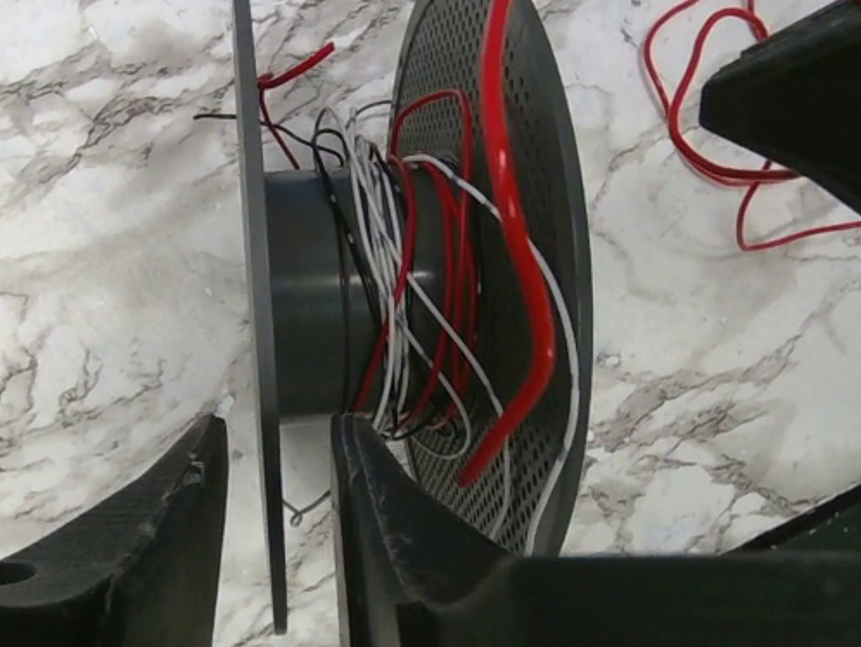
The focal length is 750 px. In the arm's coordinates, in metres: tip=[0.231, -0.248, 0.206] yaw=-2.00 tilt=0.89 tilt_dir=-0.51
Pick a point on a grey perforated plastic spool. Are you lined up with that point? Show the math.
Grey perforated plastic spool: pixel (448, 21)
Where the gripper would land, going straight down: (269, 406)
Error right in the picture ≈ 0.048 m
Error up in the picture ≈ 0.108 m
Picture right, in the arm's axes = (cos(yaw), sin(yaw)) = (cos(-2.00), sin(-2.00)) = (-0.416, -0.909)
Picture up, in the arm's axes = (-sin(yaw), cos(yaw)) = (0.909, -0.416)
Move = error right * picture right + error up * picture up = 0.048 * (-0.416, -0.909) + 0.108 * (0.909, -0.416) = (0.078, -0.089) m
New position = tip + move = (0.231, -0.248) + (0.078, -0.089) = (0.309, -0.337) m
Length of the move = sqrt(0.078^2 + (-0.089)^2) = 0.118 m
Lined up (within 0.02 m)? 0.118 >= 0.02, so no
